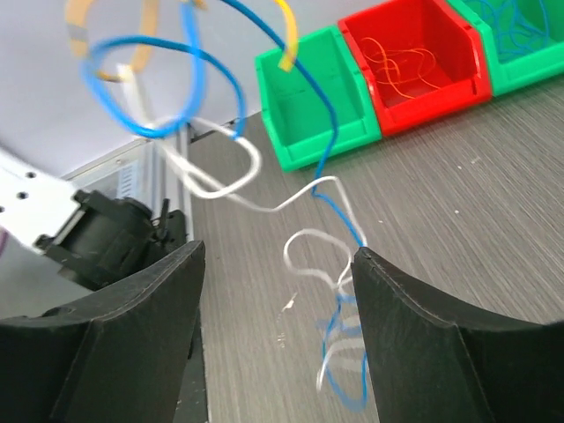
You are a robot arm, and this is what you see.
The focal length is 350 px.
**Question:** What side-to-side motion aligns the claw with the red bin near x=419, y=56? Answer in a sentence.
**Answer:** The left/right displacement of the red bin near x=419, y=56 relative to the tool tip is 0.188 metres to the right.

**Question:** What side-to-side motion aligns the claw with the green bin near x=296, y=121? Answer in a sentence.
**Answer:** The left/right displacement of the green bin near x=296, y=121 relative to the tool tip is 0.020 metres to the right.

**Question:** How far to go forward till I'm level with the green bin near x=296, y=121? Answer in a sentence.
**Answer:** Along the gripper's pointing direction, the green bin near x=296, y=121 lies ahead of the fingertips by 0.333 metres.

